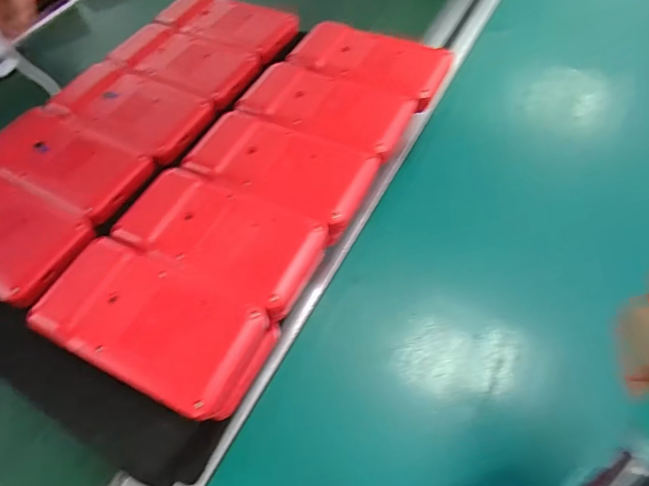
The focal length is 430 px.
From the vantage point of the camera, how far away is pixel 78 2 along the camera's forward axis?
21.12 inches

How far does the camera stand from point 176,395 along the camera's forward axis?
20.8cm

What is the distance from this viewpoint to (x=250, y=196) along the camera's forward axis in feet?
0.889

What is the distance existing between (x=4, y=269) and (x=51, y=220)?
3.9 cm

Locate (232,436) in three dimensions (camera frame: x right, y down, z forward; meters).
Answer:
(-0.052, 0.110, 0.247)

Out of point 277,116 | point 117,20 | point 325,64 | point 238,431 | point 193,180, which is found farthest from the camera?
point 117,20

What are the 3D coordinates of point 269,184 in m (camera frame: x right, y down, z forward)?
(-0.035, -0.037, 0.275)

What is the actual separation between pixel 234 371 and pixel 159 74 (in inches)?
10.06

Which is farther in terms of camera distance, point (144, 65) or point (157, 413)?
point (144, 65)

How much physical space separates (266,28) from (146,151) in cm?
16.4

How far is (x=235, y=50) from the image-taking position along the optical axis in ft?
1.198

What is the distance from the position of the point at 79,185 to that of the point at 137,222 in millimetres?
62

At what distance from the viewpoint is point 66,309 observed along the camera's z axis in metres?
0.236

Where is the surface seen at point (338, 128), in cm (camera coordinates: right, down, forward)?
(0.9, -7.9, 30.0)

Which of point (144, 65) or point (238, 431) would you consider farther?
point (144, 65)

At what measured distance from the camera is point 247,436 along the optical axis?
25.1 centimetres

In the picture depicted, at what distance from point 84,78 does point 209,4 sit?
13.6 cm

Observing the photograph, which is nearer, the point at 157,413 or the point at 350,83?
the point at 157,413

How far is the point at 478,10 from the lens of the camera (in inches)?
18.36

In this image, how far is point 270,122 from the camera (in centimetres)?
30.5

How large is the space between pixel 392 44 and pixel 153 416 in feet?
1.018

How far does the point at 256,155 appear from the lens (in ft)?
0.946

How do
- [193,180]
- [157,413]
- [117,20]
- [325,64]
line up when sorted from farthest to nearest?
[117,20] → [325,64] → [193,180] → [157,413]
